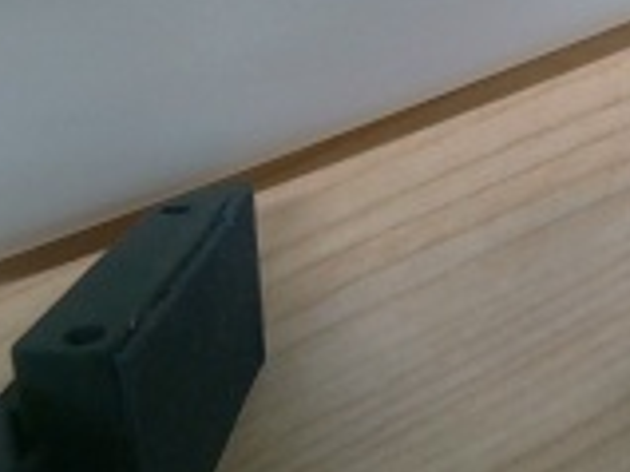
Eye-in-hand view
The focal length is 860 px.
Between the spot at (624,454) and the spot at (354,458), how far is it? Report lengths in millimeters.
32

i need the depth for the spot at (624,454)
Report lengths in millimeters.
97

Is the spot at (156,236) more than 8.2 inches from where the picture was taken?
Nope

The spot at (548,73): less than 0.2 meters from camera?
Yep

